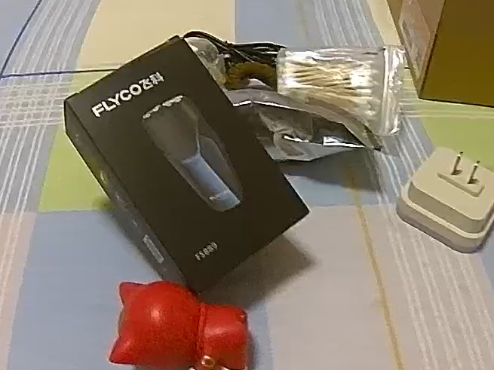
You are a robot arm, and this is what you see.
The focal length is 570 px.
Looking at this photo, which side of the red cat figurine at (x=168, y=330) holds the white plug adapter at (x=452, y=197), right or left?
right
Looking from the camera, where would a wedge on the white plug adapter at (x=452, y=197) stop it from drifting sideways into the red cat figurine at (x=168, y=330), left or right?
left
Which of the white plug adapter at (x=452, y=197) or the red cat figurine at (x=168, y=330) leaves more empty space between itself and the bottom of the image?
the white plug adapter
